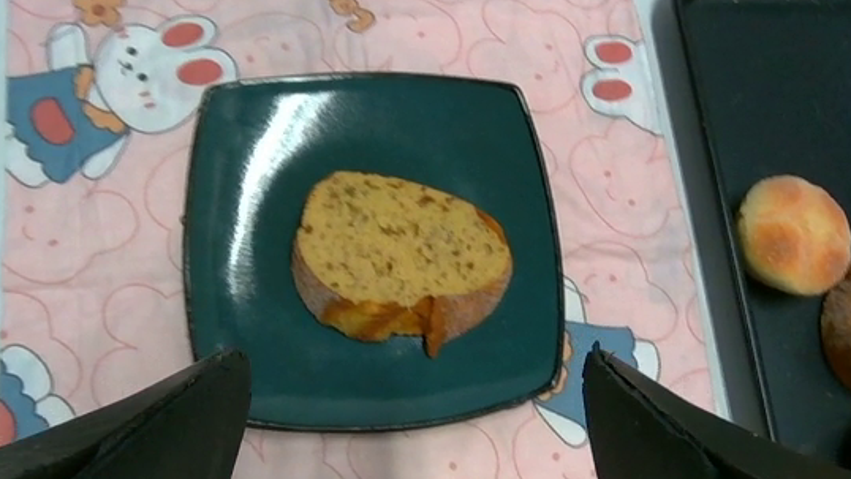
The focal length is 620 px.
Q1. How far must I push the gripper forward so the fingertips line up with the plate at (252, 207)? Give it in m. No need to be exact.
A1. Counting only the direction the gripper points, the plate at (252, 207) is ahead of the jaw tips by 0.14 m.

Q2. In order to align with the plate at (252, 207), should the arm translate left or right?
A2. To grasp the plate at (252, 207), the jaws have to slide left.

